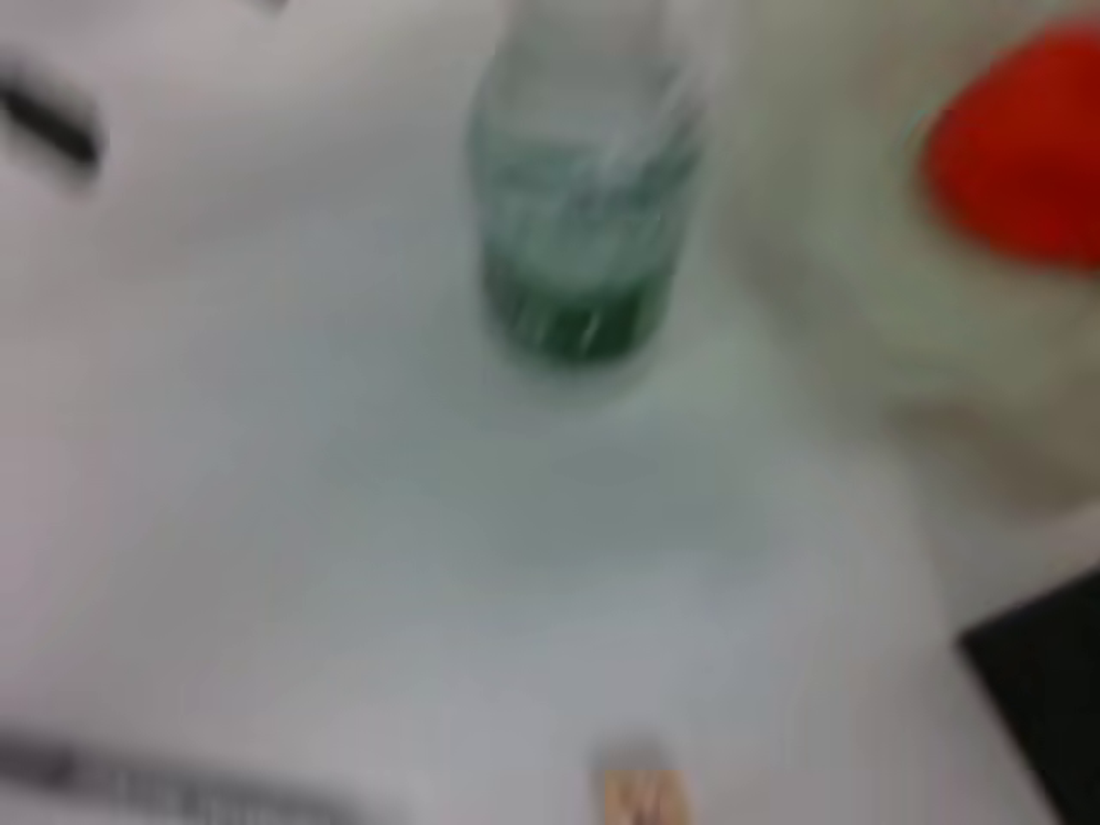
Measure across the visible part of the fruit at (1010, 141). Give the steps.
Actual size ~ 6.8 cm
Edge pixels: (1010, 52), (1010, 253)
Size in pixels = 253 - 52 = 201 px
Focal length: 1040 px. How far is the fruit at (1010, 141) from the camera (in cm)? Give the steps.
Distance from the camera = focal length * actual size / size in pixels = 1040 * 6.8 / 201 = 35.2 cm
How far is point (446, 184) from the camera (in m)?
0.396
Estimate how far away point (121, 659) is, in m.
0.317
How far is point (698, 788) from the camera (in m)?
0.308
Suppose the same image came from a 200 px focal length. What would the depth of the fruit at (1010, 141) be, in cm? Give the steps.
Distance from the camera = focal length * actual size / size in pixels = 200 * 6.8 / 201 = 6.8 cm
